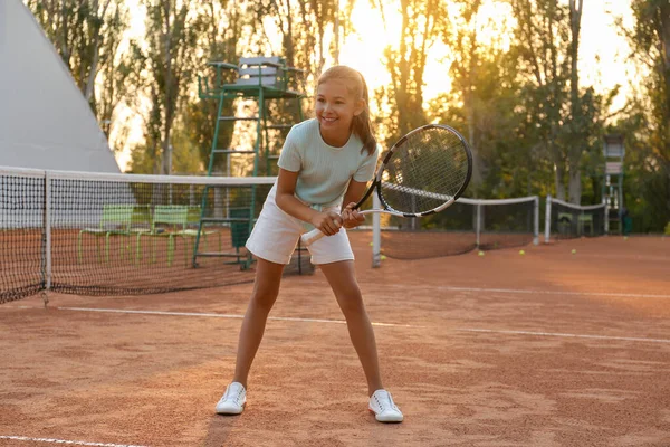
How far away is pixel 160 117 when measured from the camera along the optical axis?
32344mm

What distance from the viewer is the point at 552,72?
27453 mm

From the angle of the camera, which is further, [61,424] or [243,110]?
[243,110]

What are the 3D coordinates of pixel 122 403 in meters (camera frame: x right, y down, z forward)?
(-0.86, 0.73, 3.97)

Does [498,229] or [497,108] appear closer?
[498,229]

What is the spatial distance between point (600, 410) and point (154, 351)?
2458 mm

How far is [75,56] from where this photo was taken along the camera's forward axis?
30484 mm

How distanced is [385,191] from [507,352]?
62.8 inches

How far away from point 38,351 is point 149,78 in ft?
90.4

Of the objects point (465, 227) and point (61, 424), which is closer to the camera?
point (61, 424)

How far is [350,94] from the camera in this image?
360 cm

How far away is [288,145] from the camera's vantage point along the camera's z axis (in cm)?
365

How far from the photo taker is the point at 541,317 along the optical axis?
23.6ft

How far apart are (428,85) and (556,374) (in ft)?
77.8

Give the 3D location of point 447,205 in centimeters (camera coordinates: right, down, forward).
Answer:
(44, -7, 384)

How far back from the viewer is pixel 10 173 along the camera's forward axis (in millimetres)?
6797

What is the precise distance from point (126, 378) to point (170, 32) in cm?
2760

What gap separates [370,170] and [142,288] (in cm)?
549

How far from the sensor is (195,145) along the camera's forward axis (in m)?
32.4

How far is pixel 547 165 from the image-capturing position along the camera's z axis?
32.3m

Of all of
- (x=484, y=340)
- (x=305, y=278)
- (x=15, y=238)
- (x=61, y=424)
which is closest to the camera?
(x=61, y=424)

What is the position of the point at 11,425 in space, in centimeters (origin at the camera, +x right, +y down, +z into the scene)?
(-119, 74, 360)

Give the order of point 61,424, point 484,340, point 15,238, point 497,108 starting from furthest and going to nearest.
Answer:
point 497,108
point 15,238
point 484,340
point 61,424
